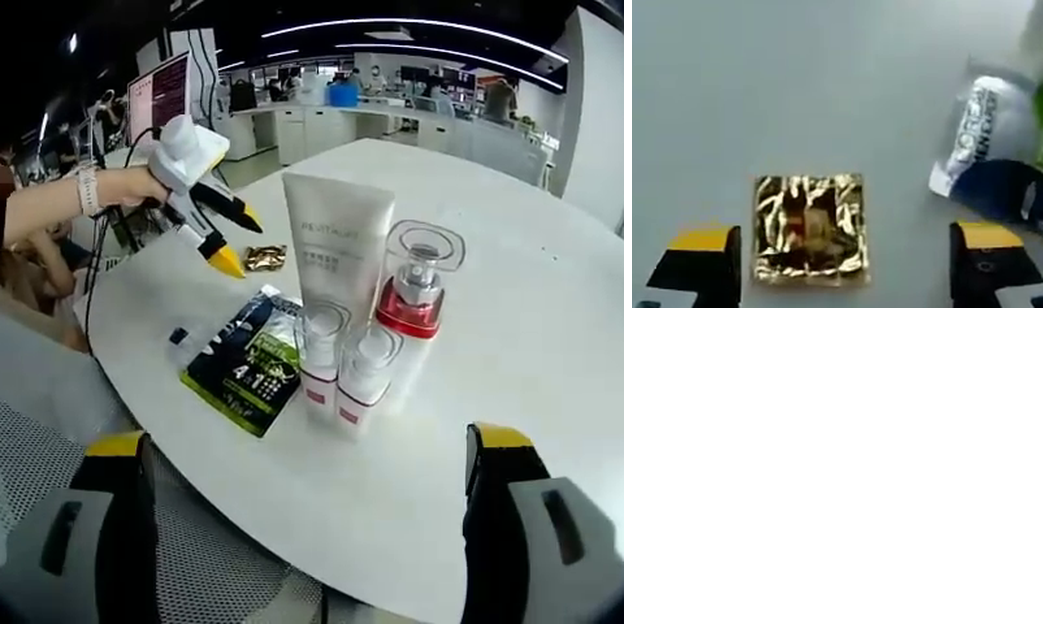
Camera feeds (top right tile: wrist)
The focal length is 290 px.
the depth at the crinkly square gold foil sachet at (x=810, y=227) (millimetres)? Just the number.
153
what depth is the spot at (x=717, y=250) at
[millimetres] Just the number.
90
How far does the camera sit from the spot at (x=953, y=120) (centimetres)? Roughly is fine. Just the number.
18
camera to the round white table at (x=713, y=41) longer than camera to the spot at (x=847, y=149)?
yes
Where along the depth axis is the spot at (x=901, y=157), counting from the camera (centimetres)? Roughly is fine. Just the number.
17
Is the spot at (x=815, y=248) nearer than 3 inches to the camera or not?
no
